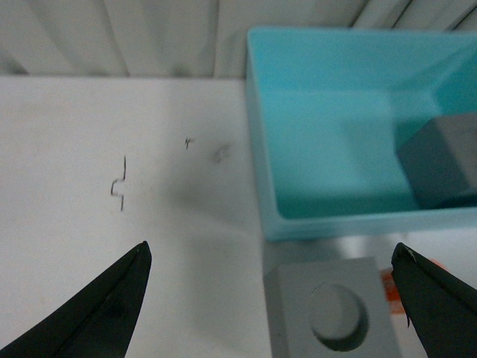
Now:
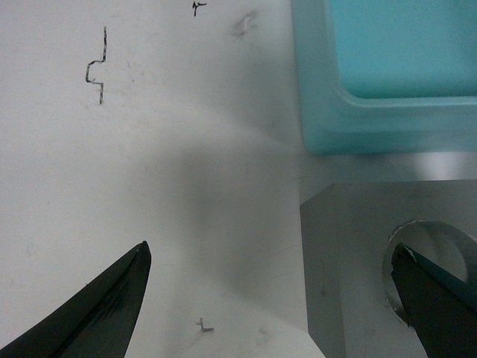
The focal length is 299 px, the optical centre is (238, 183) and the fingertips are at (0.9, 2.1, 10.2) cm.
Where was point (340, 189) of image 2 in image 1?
[283, 269]
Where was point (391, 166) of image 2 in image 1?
[321, 247]
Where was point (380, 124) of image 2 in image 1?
[305, 229]
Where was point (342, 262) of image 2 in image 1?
[286, 311]
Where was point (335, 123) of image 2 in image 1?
[279, 228]
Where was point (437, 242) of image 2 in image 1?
[341, 294]
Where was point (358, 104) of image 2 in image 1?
[290, 222]
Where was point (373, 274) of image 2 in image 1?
[304, 317]
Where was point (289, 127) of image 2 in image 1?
[253, 223]
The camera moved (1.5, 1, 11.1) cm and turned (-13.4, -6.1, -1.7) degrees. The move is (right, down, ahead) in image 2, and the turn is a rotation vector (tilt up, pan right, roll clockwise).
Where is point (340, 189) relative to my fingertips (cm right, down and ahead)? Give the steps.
Same point in image 1: (283, 269)
Lens distortion: small
Corrected for the turn = (283, 269) rotated by (13.4, 6.1, 1.7) degrees = (312, 200)
Disparity in x = 312 − 340 = -28 px
Pixels from centre = 312 − 238 = 74 px
Depth = (focal length × move right − pixels from centre × move ahead) ÷ disparity = (299 × 1.5 − 74 × 11.1) ÷ (-28) = (448.5 − 821.4) ÷ (-28) = -372.9 ÷ (-28) = 13.3 cm
Right of the camera = (x − centre x) × depth ÷ focal length = (340 − 238) × 13.3 ÷ 299 = 4.5 cm
Down from the camera = (y − centre y) × depth ÷ focal length = (189 − 183) × 13.3 ÷ 299 = 0.3 cm
Offset = (right, down, depth) − fingertips = (4.5, 0.3, 13.3) − (0.9, 2.1, 10.2) = (3.6, -1.8, 3.1) cm
Between the fingers? no
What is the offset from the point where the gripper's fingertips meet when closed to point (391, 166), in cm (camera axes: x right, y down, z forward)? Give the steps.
Same point in image 1: (321, 247)
Lens distortion: small
Corrected for the turn = (321, 247) rotated by (13.4, 6.1, 1.7) degrees = (353, 180)
Disparity in x = 353 − 391 = -38 px
Pixels from centre = 353 − 238 = 115 px
Depth = (focal length × move right − pixels from centre × move ahead) ÷ disparity = (299 × 1.5 − 115 × 11.1) ÷ (-38) = (448.5 − 1276.5) ÷ (-38) = -828 ÷ (-38) = 21.8 cm
Right of the camera = (x − centre x) × depth ÷ focal length = (391 − 238) × 21.8 ÷ 299 = 11.2 cm
Down from the camera = (y − centre y) × depth ÷ focal length = (166 − 183) × 21.8 ÷ 299 = -1.2 cm
Offset = (right, down, depth) − fingertips = (11.2, -1.2, 21.8) − (0.9, 2.1, 10.2) = (10.3, -3.3, 11.6) cm
Between the fingers? no
